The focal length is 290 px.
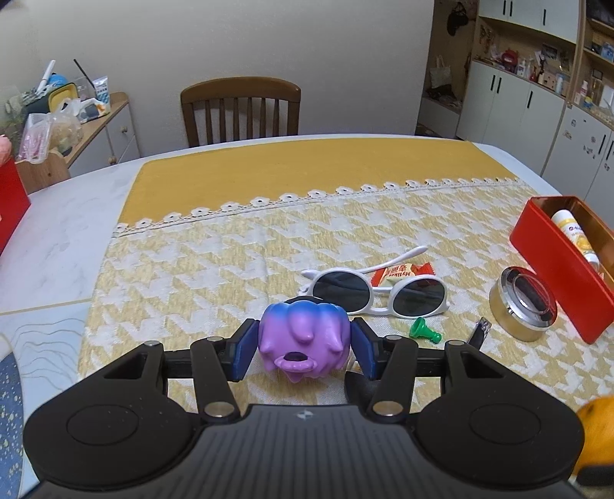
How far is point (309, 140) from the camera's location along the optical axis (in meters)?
0.463

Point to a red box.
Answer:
(557, 269)

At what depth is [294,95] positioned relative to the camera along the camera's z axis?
0.823m

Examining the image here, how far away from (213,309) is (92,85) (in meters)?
0.923

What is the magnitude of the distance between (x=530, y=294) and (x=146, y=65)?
118.3 cm

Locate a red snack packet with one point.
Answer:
(399,273)

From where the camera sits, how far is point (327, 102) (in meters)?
1.075

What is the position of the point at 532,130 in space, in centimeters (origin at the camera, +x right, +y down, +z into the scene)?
(170.3, -93.4, 147.8)

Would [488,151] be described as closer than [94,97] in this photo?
Yes

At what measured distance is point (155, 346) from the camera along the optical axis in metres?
0.089

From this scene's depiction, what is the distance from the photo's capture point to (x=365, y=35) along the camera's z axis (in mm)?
897

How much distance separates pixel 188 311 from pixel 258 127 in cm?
93.4

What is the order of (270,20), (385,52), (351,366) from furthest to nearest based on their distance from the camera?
(385,52) > (270,20) > (351,366)

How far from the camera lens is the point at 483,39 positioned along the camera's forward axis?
5.316 feet

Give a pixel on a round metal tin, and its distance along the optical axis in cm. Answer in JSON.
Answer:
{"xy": [524, 307], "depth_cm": 19.6}

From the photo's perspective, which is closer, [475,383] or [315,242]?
[475,383]

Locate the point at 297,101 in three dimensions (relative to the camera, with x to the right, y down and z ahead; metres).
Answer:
(-0.020, -0.499, 0.833)

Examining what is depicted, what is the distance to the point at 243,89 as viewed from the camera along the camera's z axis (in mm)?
865

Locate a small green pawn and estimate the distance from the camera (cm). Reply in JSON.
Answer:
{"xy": [424, 331], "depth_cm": 20.0}

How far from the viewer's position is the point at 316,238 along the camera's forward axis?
28.5 cm

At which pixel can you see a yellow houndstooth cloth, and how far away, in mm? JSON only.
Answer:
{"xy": [200, 269], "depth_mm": 250}

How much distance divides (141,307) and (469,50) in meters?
3.143
